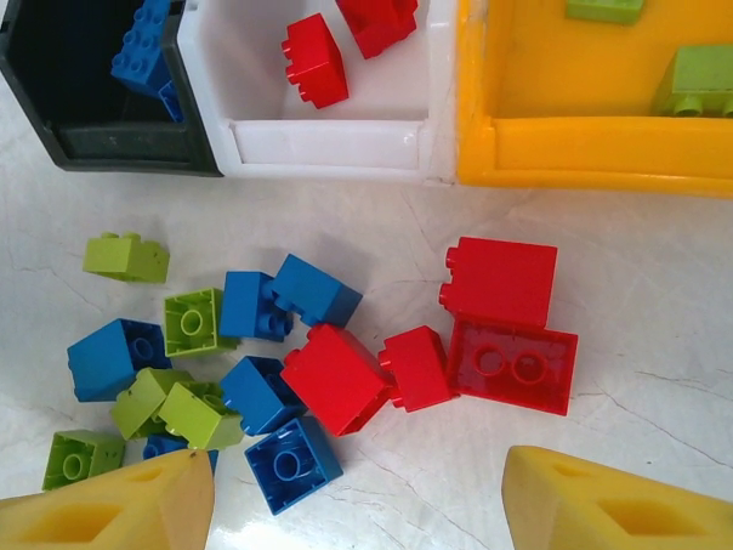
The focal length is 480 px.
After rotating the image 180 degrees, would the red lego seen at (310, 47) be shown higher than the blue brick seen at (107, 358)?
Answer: no
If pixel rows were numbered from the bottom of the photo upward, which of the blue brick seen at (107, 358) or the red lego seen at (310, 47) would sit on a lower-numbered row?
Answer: the blue brick
